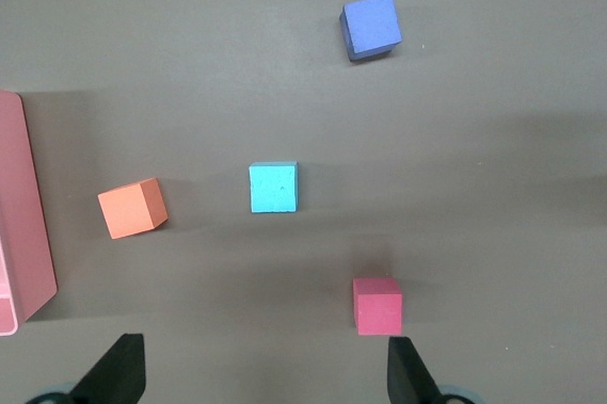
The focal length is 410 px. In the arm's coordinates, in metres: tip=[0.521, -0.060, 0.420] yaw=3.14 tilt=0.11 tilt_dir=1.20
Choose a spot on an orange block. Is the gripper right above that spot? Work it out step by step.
Orange block: at (133, 208)
Where the gripper would land: (299, 176)
Offset right in the image ≈ -0.213 m
Offset up in the image ≈ -0.028 m
Image right, in the arm's axes = (cos(yaw), sin(yaw)) = (cos(3.14), sin(3.14)) = (-1.000, 0.002)
Image up, in the arm's axes = (-sin(yaw), cos(yaw)) = (-0.002, -1.000)
Move = offset right × image right + offset up × image up = -0.213 × (-1.000, 0.002) + (-0.028) × (-0.002, -1.000) = (0.213, 0.028) m
Goal = tip + move = (0.521, -0.060) + (0.213, 0.028) = (0.734, -0.032) m
Distance to move = √(0.213² + 0.028²) = 0.215 m
Lined up (within 0.02 m)? 0.215 ≥ 0.02, so no
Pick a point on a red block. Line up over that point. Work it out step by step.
Red block: at (378, 296)
Where the gripper would land: (299, 176)
Offset right in the image ≈ 0.103 m
Offset up in the image ≈ -0.154 m
Image right, in the arm's axes = (cos(yaw), sin(yaw)) = (cos(3.14), sin(3.14)) = (-1.000, 0.002)
Image up, in the arm's axes = (-sin(yaw), cos(yaw)) = (-0.002, -1.000)
Move = offset right × image right + offset up × image up = 0.103 × (-1.000, 0.002) + (-0.154) × (-0.002, -1.000) = (-0.103, 0.154) m
Goal = tip + move = (0.521, -0.060) + (-0.103, 0.154) = (0.418, 0.094) m
Distance to move = √((-0.103)² + 0.154²) = 0.185 m
Already lined up (within 0.02 m)? 0.185 ≥ 0.02, so no
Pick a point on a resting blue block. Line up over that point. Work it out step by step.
Resting blue block: at (370, 29)
Where the gripper would land: (299, 176)
Offset right in the image ≈ 0.091 m
Offset up in the image ≈ 0.186 m
Image right, in the arm's axes = (cos(yaw), sin(yaw)) = (cos(3.14), sin(3.14)) = (-1.000, 0.002)
Image up, in the arm's axes = (-sin(yaw), cos(yaw)) = (-0.002, -1.000)
Move = offset right × image right + offset up × image up = 0.091 × (-1.000, 0.002) + 0.186 × (-0.002, -1.000) = (-0.091, -0.186) m
Goal = tip + move = (0.521, -0.060) + (-0.091, -0.186) = (0.430, -0.246) m
Distance to move = √((-0.091)² + (-0.186)²) = 0.207 m
Already lined up (within 0.02 m)? 0.207 ≥ 0.02, so no
